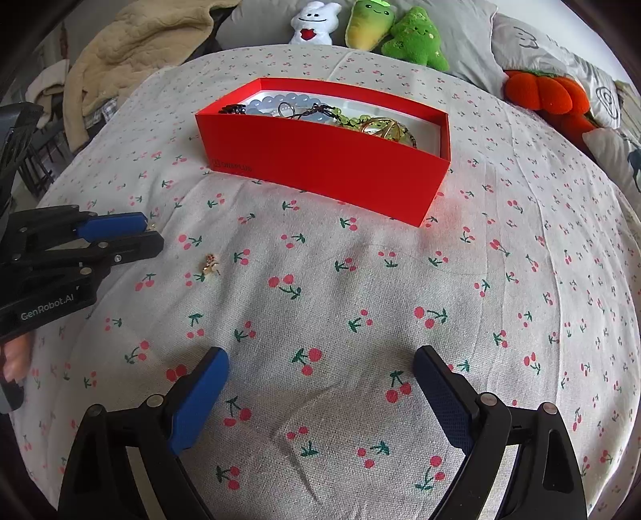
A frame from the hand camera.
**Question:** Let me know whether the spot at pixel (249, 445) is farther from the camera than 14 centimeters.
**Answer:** no

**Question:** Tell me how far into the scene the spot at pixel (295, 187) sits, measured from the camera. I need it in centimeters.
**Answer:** around 16.7 centimeters

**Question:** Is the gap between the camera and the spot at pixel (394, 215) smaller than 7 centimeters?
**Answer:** no

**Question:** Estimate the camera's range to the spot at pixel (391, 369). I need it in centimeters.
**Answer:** around 10.6 centimeters

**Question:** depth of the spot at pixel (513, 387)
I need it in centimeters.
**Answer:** around 9.7 centimeters

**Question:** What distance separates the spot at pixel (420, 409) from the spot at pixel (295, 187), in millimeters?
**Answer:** around 158 millimeters

